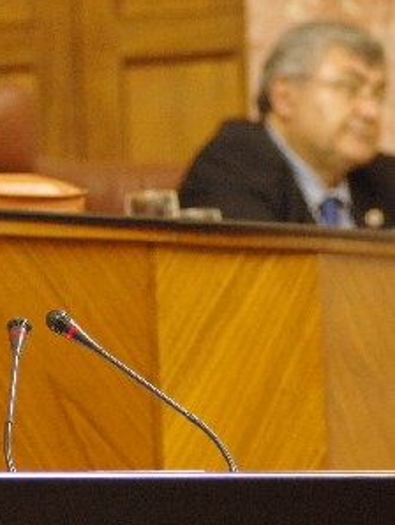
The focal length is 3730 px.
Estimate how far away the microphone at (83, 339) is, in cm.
534.0
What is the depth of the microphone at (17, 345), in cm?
540.6
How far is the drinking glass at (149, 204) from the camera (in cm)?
858.6
